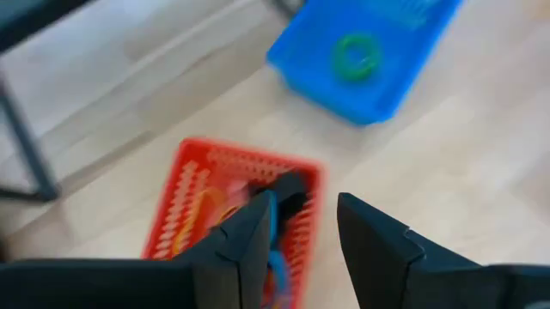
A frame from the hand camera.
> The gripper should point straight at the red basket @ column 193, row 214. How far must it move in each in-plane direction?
left by 8.4 centimeters; down by 7.5 centimeters
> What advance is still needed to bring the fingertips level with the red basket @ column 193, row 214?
approx. 11.6 centimeters
